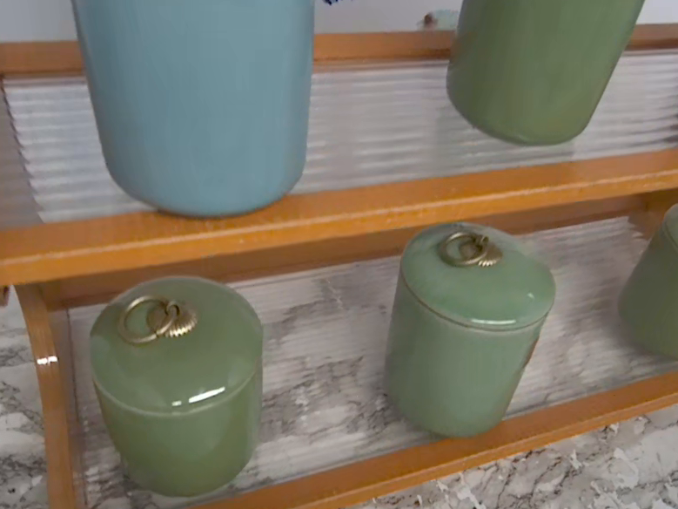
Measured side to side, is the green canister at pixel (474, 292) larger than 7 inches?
no
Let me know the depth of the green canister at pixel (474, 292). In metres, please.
0.281 metres
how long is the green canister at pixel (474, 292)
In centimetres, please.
10.6 centimetres
